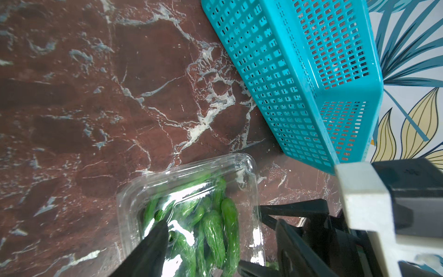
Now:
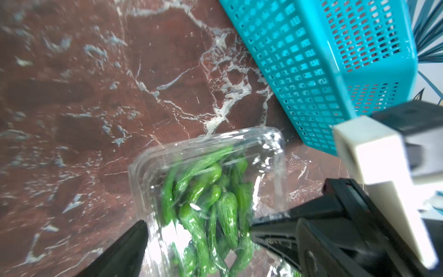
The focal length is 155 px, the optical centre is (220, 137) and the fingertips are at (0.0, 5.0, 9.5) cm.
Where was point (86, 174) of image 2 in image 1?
[62, 176]
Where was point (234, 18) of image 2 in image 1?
[221, 33]
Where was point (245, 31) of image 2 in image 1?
[231, 46]
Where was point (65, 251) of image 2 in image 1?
[33, 256]
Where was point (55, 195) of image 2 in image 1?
[26, 198]
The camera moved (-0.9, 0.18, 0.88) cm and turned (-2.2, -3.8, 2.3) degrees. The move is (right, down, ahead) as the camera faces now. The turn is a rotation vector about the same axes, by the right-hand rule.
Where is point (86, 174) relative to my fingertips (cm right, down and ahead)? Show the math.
Same point in image 1: (62, 176)
Lens distortion: small
Corrected for the turn = (62, 176) rotated by (2.2, 3.8, -2.3) degrees = (84, 173)
Disparity in x = 84 - 86 = -2 px, too small to triangulate
Depth by eye ≈ 13.8 cm
Right of the camera ≈ -12.0 cm
Down from the camera ≈ 3.1 cm
Offset = (right, down, depth) - fingertips = (-12.0, 3.1, 13.8) - (0.0, 5.0, 9.5) = (-12.0, -1.9, 4.3) cm
Is that point where the fingertips would close? no
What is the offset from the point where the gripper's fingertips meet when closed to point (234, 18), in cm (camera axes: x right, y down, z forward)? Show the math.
Same point in image 1: (221, 33)
Lens distortion: small
Corrected for the turn = (221, 33) rotated by (2.2, 3.8, -2.3) degrees = (227, 24)
Disparity in x = 227 - 234 = -7 px, too small to triangulate
Depth by eye ≈ 20.0 cm
Right of the camera ≈ 1.7 cm
Down from the camera ≈ -14.4 cm
Offset = (right, down, depth) - fingertips = (1.7, -14.4, 20.0) - (0.0, 5.0, 9.5) = (1.7, -19.4, 10.5) cm
Is that point where the fingertips would close? no
